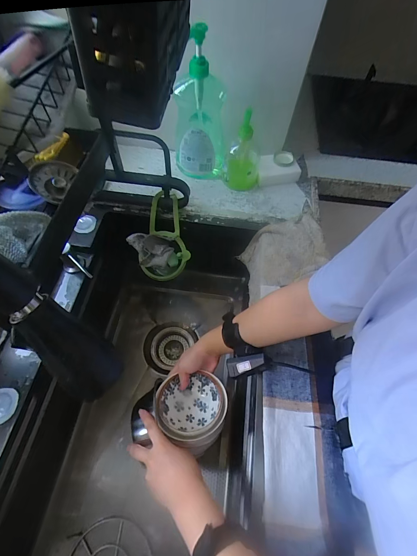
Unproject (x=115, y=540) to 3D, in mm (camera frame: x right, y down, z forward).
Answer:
(-168, 477, 495)

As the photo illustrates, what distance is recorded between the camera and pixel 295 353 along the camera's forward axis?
467mm

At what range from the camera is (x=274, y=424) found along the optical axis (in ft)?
1.34

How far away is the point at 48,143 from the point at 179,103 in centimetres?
28.8

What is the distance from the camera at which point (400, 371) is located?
0.746 ft

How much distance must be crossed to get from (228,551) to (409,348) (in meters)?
0.27

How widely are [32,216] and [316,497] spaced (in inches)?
20.68

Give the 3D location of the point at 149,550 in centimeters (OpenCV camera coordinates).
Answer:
(-10.7, 49.3, 49.3)

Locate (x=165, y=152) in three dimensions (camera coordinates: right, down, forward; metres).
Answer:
(-0.086, -0.255, 0.553)

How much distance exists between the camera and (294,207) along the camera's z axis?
0.64 metres

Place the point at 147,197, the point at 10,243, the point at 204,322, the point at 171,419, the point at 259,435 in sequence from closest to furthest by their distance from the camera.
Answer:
the point at 10,243, the point at 259,435, the point at 171,419, the point at 147,197, the point at 204,322

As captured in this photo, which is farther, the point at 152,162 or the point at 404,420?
the point at 152,162

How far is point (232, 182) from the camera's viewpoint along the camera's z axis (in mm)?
640

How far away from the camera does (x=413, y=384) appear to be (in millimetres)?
215

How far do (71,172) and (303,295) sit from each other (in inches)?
15.91

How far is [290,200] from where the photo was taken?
658 mm

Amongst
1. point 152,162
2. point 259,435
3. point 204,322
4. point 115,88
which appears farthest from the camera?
point 204,322

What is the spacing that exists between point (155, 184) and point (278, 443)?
50.9cm

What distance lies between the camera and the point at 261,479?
375 millimetres

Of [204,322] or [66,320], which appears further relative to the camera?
[204,322]

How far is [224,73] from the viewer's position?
62.4 cm

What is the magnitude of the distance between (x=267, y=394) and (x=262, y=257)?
0.873 feet

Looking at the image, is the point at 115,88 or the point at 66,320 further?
the point at 66,320
